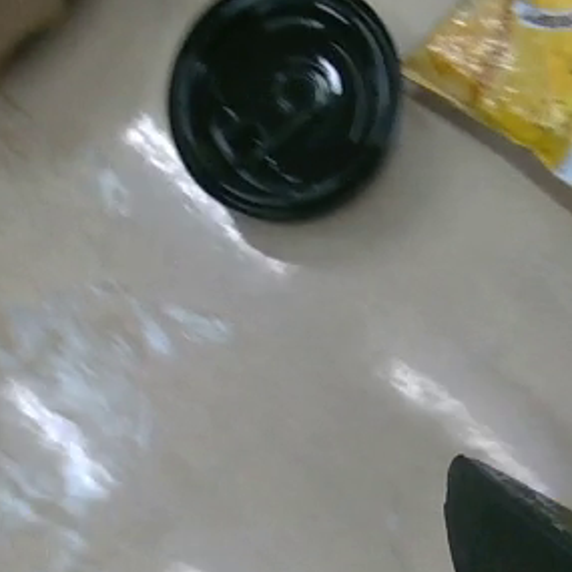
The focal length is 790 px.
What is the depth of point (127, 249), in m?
0.361
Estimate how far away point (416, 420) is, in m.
0.326
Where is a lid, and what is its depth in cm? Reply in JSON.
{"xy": [283, 79], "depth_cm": 31.3}
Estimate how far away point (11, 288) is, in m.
0.373
